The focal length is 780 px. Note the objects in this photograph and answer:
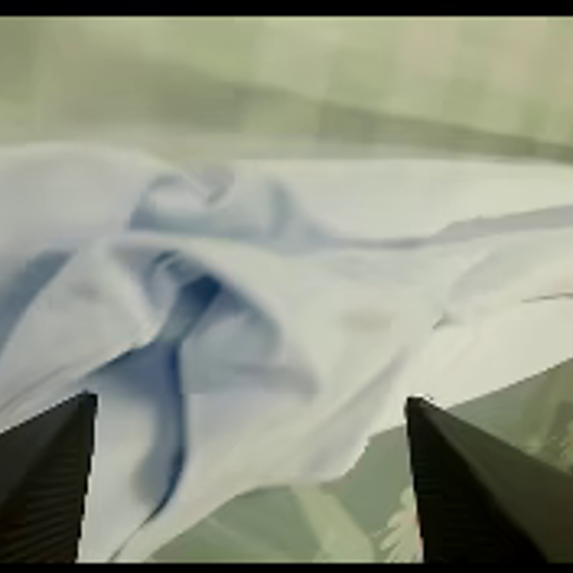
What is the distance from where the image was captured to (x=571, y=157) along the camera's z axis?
1.594 ft

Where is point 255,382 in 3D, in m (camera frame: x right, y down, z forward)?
(-0.013, 0.041, 0.330)

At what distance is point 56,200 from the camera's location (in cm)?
22.6

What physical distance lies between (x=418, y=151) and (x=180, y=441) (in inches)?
6.54

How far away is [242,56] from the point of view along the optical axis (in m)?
0.256

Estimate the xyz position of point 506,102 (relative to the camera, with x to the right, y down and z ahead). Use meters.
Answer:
(0.110, -0.093, 0.399)

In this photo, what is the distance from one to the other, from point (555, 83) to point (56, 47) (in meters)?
0.307

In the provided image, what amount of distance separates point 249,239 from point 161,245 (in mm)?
46

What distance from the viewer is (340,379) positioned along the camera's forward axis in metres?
0.382

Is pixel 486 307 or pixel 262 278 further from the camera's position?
pixel 486 307

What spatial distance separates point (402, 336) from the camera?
0.414m

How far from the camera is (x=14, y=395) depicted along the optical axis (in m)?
0.239

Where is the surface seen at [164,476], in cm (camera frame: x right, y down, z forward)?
(-5.0, 7.8, 31.9)

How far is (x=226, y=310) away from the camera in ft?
0.980

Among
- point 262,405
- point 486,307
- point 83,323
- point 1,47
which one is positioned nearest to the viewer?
point 1,47

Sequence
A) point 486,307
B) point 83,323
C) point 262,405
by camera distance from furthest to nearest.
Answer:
point 486,307, point 262,405, point 83,323

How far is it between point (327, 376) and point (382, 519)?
0.584 ft

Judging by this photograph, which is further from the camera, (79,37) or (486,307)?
(486,307)

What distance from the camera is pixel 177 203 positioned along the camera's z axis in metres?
0.260

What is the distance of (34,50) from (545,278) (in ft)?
1.327

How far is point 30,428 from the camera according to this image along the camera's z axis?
0.339ft

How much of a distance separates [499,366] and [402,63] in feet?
0.913
